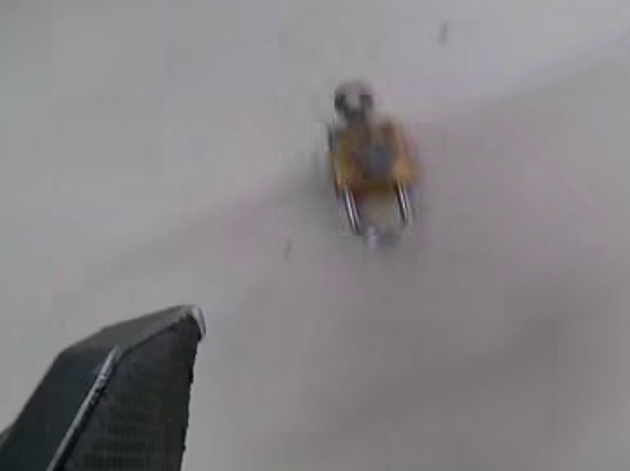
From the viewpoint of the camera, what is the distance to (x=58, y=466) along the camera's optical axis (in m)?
0.062

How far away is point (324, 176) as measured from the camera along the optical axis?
0.212 meters

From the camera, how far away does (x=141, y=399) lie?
7.8cm

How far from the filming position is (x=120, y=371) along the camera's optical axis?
74mm

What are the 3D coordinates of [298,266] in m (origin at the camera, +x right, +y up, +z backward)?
(-0.004, -0.009, -0.196)

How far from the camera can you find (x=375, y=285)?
191mm

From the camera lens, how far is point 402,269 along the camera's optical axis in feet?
0.636

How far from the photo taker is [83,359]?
7.5 centimetres

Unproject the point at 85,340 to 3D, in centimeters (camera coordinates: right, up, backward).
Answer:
(-2.6, -1.2, -8.1)

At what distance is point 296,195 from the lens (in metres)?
0.209

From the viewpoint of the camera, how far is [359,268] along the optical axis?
19.5 cm
